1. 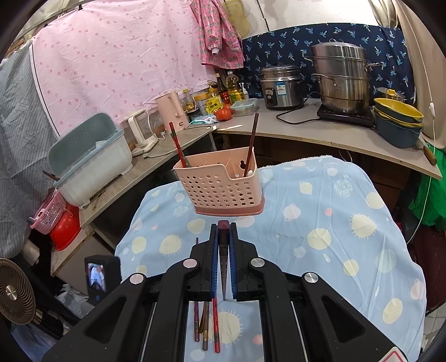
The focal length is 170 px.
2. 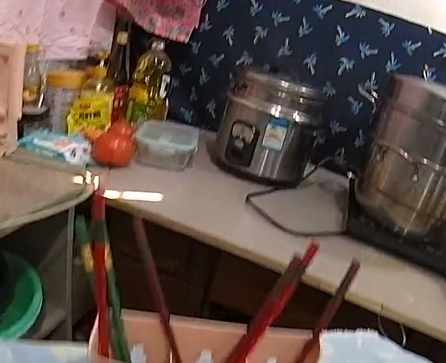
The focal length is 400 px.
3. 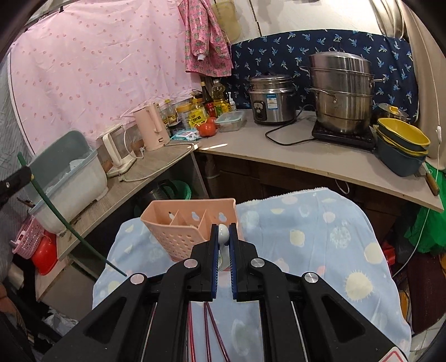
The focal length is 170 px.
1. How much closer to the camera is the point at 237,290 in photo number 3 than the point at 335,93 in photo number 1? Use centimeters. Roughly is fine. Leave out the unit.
48
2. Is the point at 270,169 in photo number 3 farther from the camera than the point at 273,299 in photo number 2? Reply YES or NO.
YES
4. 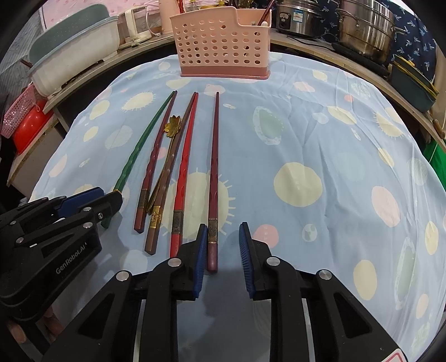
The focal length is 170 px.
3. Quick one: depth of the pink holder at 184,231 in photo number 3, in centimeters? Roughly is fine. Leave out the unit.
28
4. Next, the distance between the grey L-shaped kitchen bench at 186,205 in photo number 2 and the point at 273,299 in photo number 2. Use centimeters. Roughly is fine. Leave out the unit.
50
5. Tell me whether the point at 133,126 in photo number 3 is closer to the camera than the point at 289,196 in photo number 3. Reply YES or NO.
NO
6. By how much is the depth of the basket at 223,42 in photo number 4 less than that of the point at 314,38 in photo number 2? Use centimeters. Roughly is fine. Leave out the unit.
89
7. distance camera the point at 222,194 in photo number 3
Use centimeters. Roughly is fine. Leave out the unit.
113
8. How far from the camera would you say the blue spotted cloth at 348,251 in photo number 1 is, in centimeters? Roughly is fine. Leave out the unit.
25
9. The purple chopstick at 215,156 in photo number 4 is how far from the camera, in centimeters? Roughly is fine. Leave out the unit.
17
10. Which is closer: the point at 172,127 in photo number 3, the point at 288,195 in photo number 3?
point at 288,195 in photo number 3
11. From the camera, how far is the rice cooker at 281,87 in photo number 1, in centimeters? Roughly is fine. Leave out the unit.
78
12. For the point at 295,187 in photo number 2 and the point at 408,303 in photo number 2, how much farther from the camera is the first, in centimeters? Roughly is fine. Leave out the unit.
40
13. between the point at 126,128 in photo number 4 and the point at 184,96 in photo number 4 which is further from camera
point at 184,96 in photo number 4
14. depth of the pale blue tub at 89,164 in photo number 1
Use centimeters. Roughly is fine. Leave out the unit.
54
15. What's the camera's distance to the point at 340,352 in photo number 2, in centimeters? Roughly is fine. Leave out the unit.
49
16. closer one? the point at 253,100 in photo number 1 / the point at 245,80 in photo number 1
point at 253,100 in photo number 1
